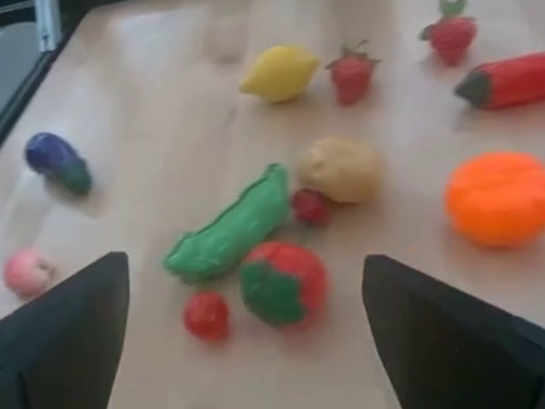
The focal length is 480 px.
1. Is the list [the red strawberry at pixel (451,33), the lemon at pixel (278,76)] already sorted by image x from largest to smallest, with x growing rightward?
Yes.
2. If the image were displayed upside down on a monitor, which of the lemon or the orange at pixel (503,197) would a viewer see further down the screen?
The lemon.
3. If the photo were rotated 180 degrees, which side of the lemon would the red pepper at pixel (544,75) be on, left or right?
Left.
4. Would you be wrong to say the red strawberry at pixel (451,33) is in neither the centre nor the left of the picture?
No.
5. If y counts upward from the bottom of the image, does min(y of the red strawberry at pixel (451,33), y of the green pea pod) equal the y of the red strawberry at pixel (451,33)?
No.
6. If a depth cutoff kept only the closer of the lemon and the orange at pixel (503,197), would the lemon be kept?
No.
